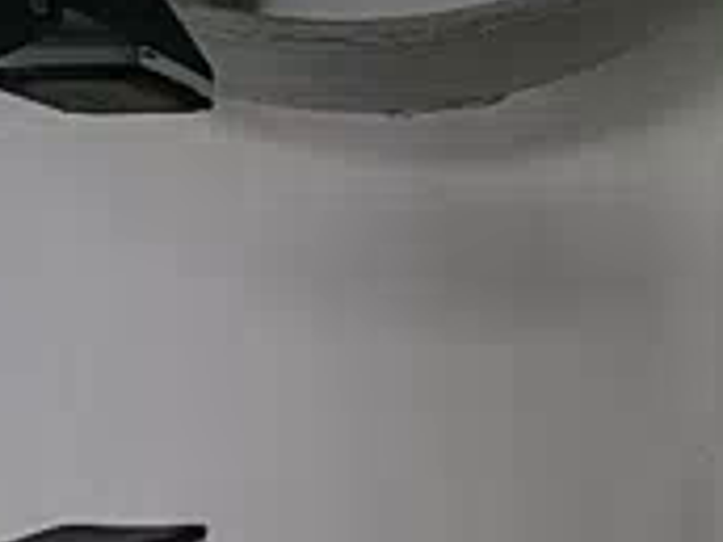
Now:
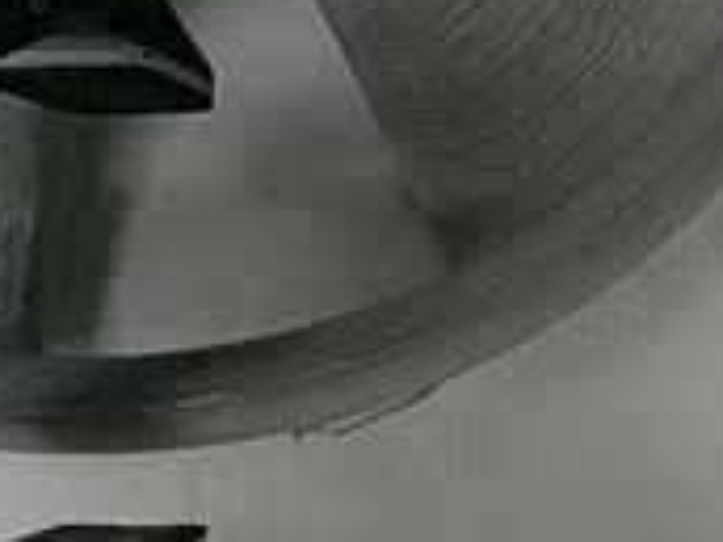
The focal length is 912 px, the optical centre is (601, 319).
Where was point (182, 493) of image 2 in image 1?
[302, 167]
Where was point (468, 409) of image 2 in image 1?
[523, 140]
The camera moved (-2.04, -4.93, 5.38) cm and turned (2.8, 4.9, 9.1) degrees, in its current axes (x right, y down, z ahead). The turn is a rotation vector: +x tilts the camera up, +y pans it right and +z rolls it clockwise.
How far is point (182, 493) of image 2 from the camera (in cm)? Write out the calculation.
In image 1: (302, 167)
Lens distortion: small
With the camera's turn undone = (302, 167) rotated by (-2.8, -4.9, -9.1) degrees = (198, 265)
Parallax in y = 265 - 493 = -228 px
Pixels from centre = 265 - 319 = -54 px
Depth = (focal length · move down - pixels from centre · move ahead) / parallax = (912 · (-4.93) - (-54) · 5.38) / (-228) = (-4496.16 - (-290.52)) / (-228) = -4205.64 / (-228) = 18.4 cm
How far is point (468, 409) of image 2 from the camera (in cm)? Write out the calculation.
In image 1: (523, 140)
Lens distortion: small
With the camera's turn undone = (523, 140) rotated by (-2.8, -4.9, -9.1) degrees = (421, 205)
Parallax in y = 205 - 409 = -204 px
Pixels from centre = 205 - 319 = -114 px
Depth = (focal length · move down - pixels from centre · move ahead) / parallax = (912 · (-4.93) - (-114) · 5.38) / (-204) = (-4496.16 - (-613.32)) / (-204) = -3882.84 / (-204) = 19.0 cm
